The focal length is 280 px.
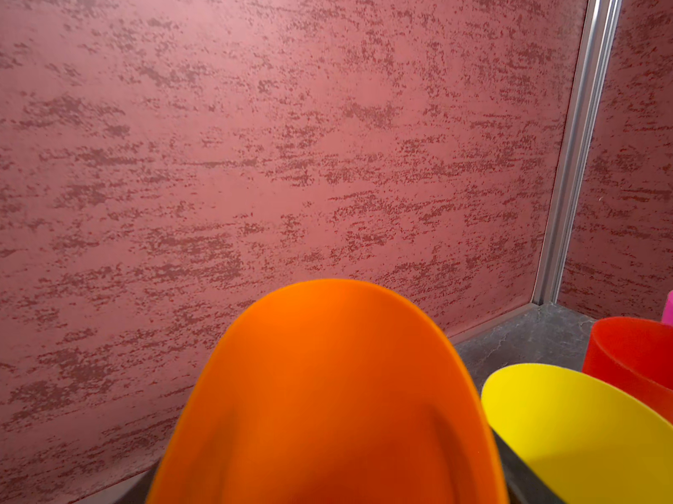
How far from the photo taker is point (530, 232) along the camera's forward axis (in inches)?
21.67

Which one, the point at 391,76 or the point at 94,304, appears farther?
the point at 391,76

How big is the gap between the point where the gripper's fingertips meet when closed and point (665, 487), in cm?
15.9

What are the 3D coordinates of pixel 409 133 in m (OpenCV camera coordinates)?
(0.088, -0.135, 0.344)

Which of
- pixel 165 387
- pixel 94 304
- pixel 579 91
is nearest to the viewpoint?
pixel 94 304

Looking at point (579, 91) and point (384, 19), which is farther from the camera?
point (579, 91)

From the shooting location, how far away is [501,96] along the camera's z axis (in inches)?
16.19

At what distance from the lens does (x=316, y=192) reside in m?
0.30

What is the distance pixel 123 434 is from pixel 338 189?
317 millimetres

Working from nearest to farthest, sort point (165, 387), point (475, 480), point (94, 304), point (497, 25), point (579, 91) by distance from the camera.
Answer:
point (475, 480)
point (94, 304)
point (165, 387)
point (497, 25)
point (579, 91)

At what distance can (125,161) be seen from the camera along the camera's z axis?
0.22m

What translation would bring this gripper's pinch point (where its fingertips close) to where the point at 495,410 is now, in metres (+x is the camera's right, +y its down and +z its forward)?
(0.088, 0.033, 0.062)

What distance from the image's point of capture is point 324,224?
0.32m

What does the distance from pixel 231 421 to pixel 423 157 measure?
0.35 m

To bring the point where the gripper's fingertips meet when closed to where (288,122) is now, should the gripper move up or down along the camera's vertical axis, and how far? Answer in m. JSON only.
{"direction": "up", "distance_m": 0.167}

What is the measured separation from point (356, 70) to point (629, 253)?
22.26 inches

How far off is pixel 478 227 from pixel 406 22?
295mm

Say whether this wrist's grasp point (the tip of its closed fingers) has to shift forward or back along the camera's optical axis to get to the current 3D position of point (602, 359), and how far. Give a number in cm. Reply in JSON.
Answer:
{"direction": "forward", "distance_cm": 8.1}

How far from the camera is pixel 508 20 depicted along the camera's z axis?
381mm

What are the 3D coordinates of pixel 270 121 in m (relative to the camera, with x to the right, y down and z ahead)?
(-0.062, -0.115, 0.264)

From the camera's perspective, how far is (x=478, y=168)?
16.73 inches

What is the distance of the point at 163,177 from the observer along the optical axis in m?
0.24

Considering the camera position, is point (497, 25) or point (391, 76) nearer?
point (391, 76)

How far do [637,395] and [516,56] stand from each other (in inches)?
16.95

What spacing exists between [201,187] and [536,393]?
0.931 ft

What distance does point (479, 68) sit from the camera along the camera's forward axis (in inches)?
14.79

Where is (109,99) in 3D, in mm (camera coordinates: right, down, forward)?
(-167, -105, 208)
